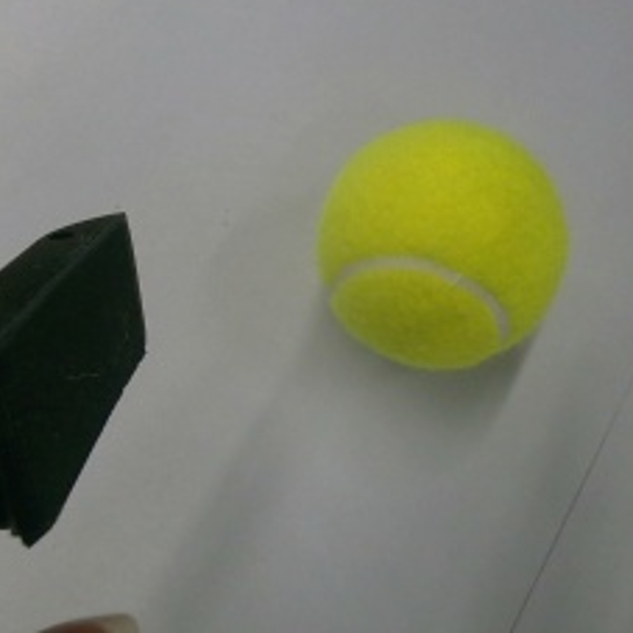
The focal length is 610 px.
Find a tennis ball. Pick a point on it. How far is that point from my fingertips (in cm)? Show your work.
Where the fingertips would meet: pixel (383, 272), depth: about 10.8 cm
Tennis ball: pixel (444, 243), depth: about 13.4 cm
Ahead = object depth - fingertip depth = 13.4 - 10.8 = 2.6 cm
Right of the fingertips: about 1.5 cm
Down from the fingertips: about -0.7 cm
Straight-line distance = sqrt(ahead^2 + right^2 + down^2) = sqrt(2.6^2 + 1.5^2 + (-0.7)^2) = 3.1 cm
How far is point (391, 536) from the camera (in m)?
0.172
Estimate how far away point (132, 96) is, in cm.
20.9
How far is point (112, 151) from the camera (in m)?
0.202
